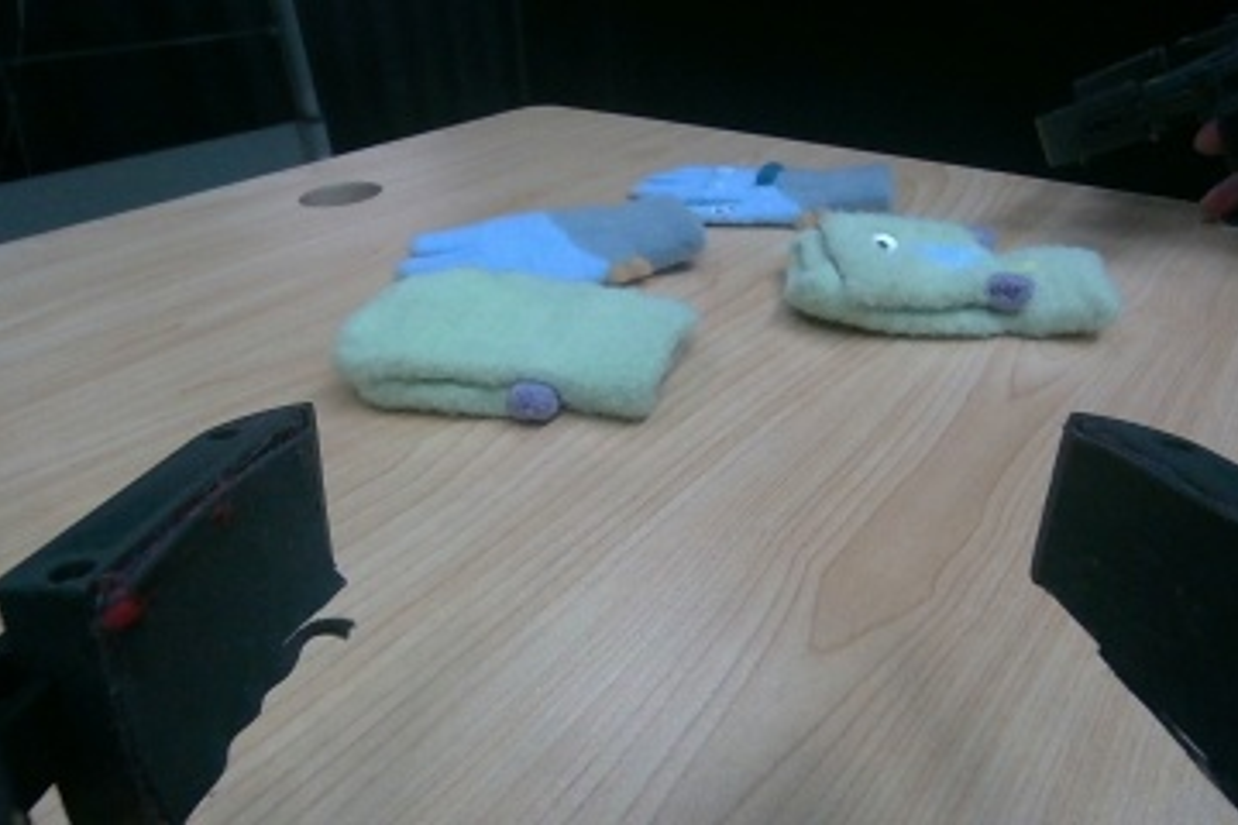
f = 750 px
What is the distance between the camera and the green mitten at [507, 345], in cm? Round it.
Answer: 24
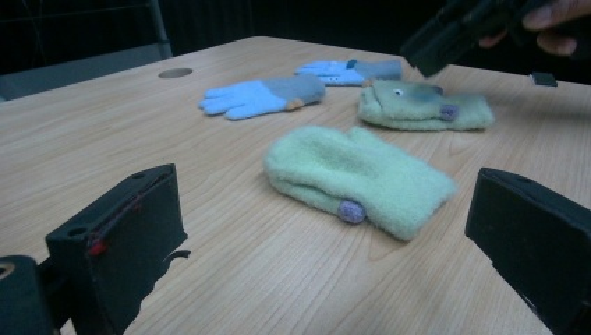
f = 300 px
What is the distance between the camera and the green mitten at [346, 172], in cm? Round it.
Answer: 19
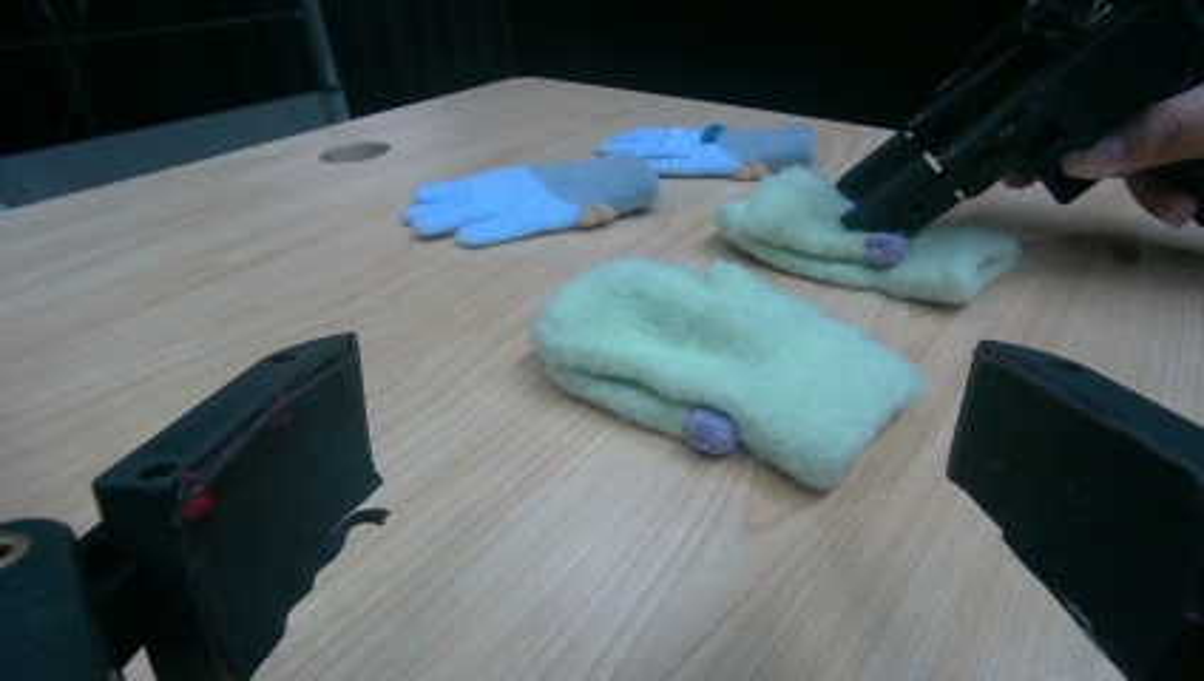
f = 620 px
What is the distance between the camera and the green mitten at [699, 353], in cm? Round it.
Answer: 19
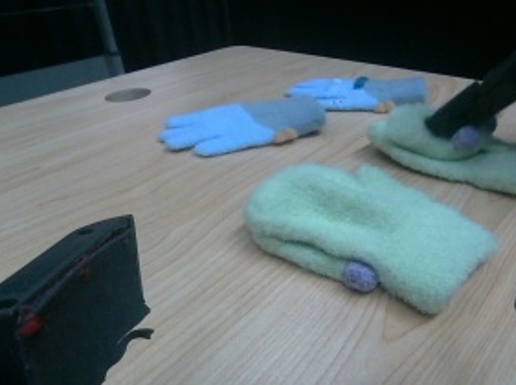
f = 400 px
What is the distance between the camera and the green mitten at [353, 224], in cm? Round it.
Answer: 19
